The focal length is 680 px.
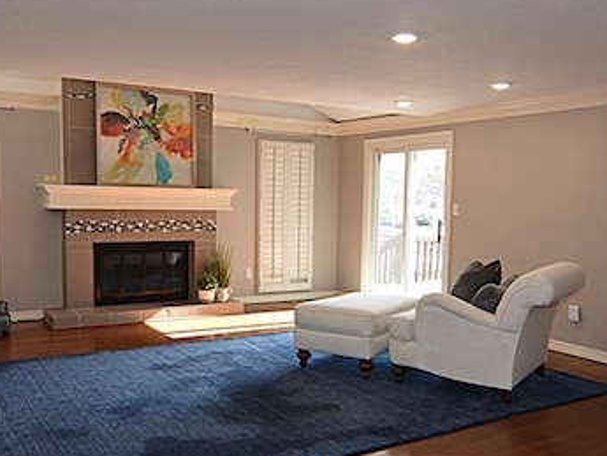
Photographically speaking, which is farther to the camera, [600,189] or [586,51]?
[600,189]

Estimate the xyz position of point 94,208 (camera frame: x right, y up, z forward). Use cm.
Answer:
(-213, 19, 745)

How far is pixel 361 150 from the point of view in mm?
8880

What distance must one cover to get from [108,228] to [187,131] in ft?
4.54

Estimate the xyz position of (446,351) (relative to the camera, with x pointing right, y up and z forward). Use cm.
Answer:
(100, -86, 467)

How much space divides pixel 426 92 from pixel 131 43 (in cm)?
246

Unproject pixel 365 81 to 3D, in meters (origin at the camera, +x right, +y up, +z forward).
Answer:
(0.48, 1.12, 5.23)

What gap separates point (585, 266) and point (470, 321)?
1.75 m

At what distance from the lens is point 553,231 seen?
593 centimetres

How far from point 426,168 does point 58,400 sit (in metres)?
4.86

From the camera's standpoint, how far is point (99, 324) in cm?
722

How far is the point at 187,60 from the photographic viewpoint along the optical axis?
4699 millimetres

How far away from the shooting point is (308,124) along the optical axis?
900 centimetres

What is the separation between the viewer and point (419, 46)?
13.1ft

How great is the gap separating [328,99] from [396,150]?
7.54 feet

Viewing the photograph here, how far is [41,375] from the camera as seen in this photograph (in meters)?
5.27

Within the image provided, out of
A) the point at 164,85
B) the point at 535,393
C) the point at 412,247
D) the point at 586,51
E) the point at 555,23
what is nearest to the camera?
the point at 555,23

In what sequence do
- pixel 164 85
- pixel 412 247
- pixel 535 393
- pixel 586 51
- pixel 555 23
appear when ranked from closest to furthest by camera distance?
pixel 555 23, pixel 586 51, pixel 535 393, pixel 164 85, pixel 412 247

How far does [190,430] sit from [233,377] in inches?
42.9

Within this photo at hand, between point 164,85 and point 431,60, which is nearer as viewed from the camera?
point 431,60

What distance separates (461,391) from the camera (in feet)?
15.4

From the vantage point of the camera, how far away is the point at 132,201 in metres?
7.58

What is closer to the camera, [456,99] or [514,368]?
[514,368]
